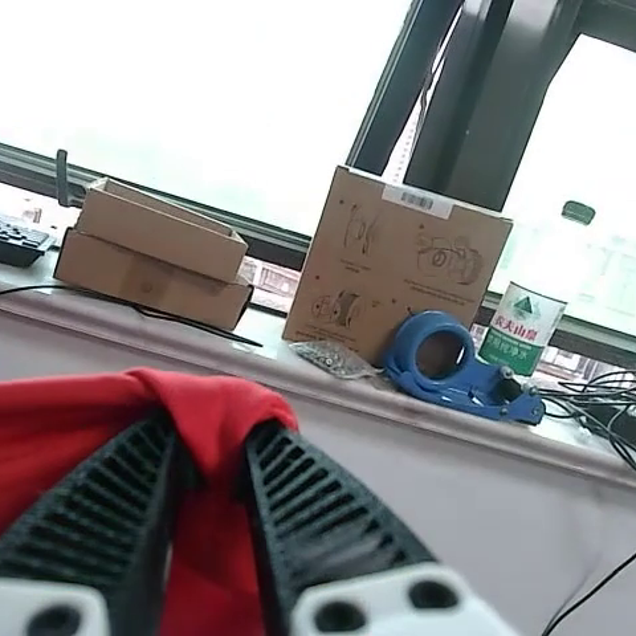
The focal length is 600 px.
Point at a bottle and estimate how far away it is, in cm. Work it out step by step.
Pixel: (530, 312)
Endpoints: (504, 365), (580, 203)
Span in pixels = sqrt((580 - 504)^2 + (365 - 203)^2) = 179 px
Real span ≈ 19.2 cm
Depth = focal length * real span / span in pixels = 600 * 19.2 / 179 = 64.4 cm
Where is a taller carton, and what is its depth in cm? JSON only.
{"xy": [404, 265], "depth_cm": 65.7}
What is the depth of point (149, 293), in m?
0.649
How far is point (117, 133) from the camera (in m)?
1.010
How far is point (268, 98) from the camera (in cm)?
98.2
